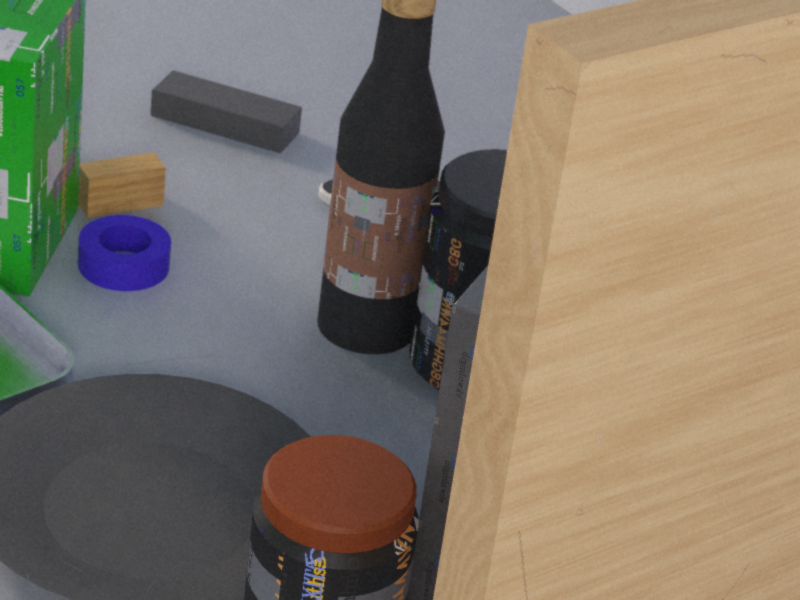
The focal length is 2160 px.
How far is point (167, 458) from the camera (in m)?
1.165
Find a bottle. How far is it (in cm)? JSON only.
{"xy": [383, 189], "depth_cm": 121.0}
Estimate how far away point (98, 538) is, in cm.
110.5
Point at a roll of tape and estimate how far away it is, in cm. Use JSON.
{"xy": [124, 266], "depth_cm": 128.9}
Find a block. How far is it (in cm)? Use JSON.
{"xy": [226, 111], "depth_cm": 145.2}
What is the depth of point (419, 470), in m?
1.189
